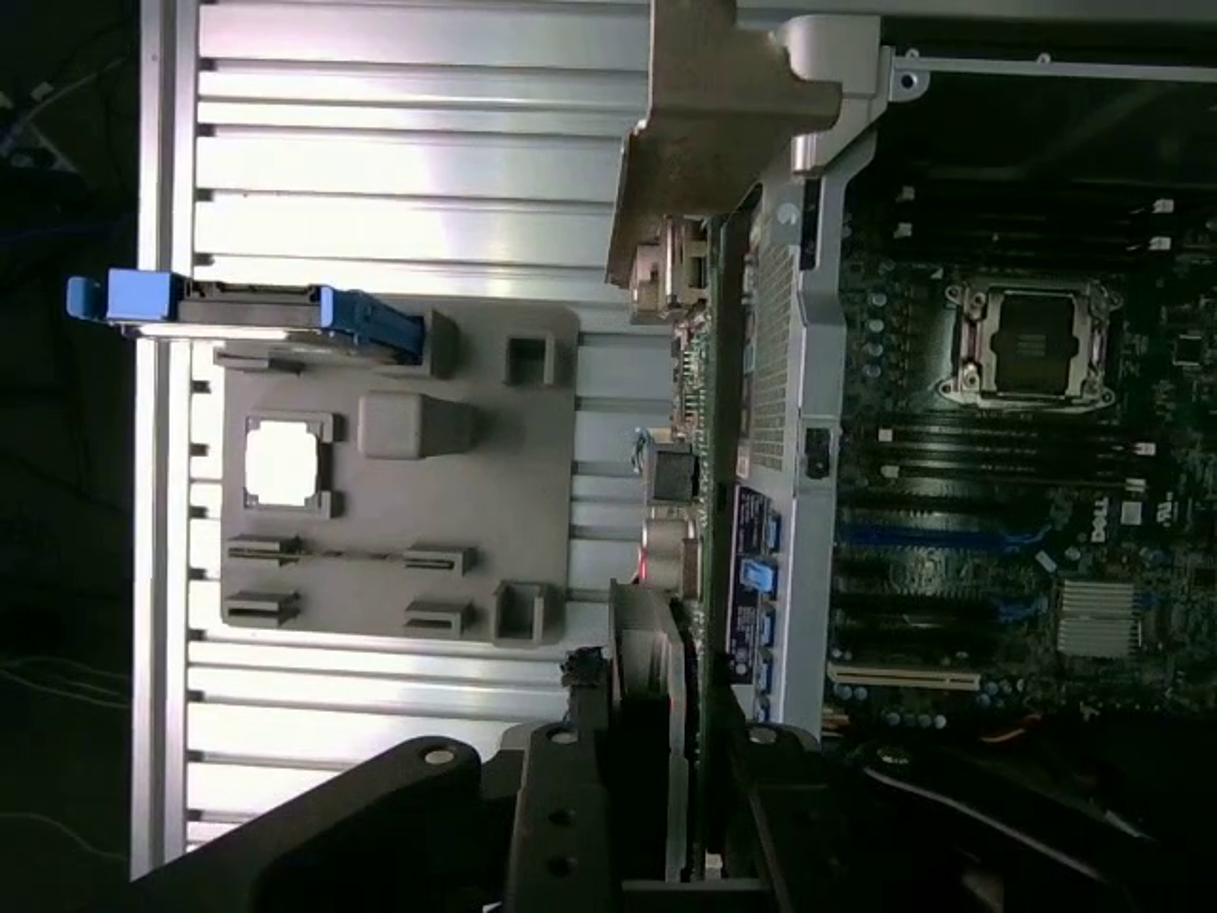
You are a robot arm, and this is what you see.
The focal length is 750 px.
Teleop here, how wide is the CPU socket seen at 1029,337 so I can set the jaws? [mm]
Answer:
86 mm
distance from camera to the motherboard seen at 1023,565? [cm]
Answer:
43.6 cm
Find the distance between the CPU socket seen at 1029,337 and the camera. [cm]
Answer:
42.6 cm
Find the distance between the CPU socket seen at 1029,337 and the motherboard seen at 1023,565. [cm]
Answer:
13.3 cm
